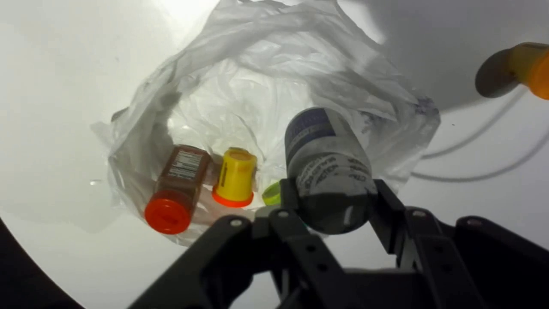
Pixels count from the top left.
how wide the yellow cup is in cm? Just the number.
4.2
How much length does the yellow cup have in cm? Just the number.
7.0
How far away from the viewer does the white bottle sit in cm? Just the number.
16.7
